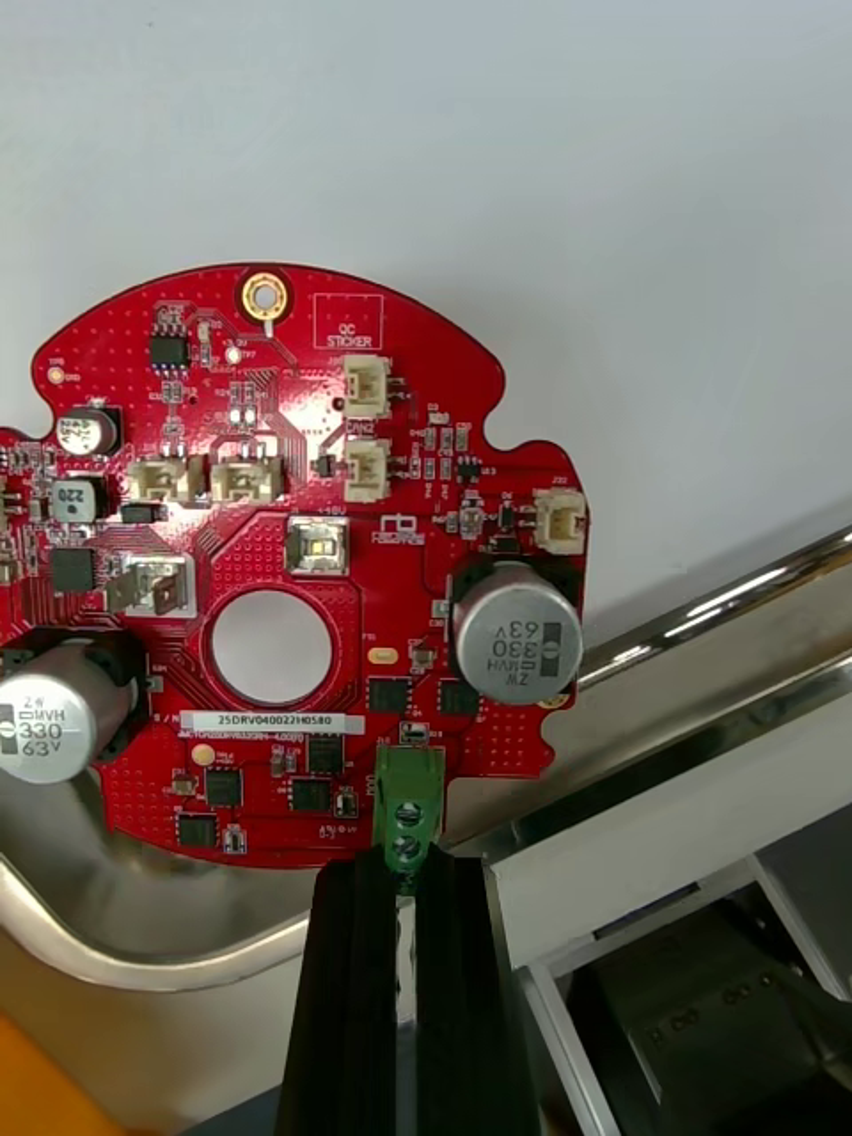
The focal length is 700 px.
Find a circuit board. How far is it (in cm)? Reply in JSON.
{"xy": [256, 487], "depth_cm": 9.8}
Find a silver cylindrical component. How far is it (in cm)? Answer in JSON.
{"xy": [513, 632], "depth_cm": 9.4}
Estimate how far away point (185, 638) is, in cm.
10.6
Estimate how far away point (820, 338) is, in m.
0.166
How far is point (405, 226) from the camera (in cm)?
13.8
